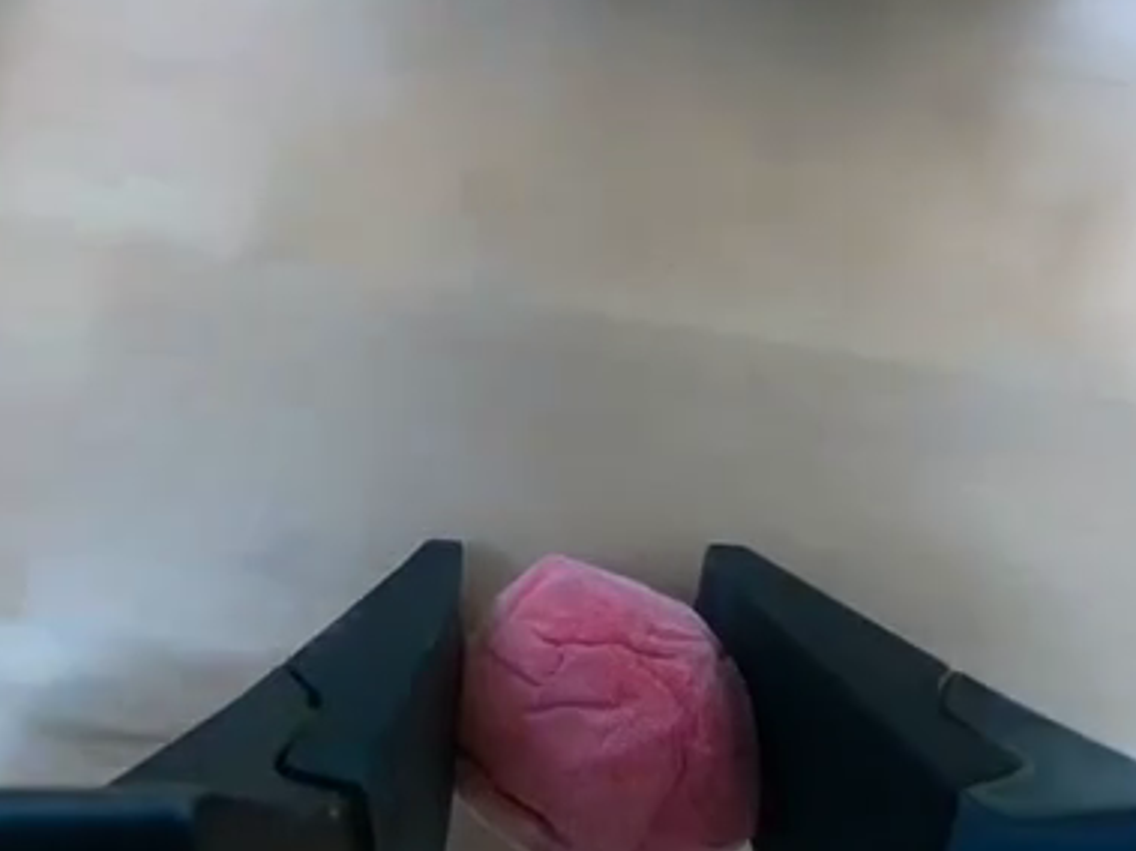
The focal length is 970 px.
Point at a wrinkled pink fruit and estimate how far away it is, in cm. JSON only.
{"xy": [609, 768], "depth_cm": 8.3}
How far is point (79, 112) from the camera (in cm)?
11.6
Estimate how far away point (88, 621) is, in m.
0.106
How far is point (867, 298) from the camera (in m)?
0.119
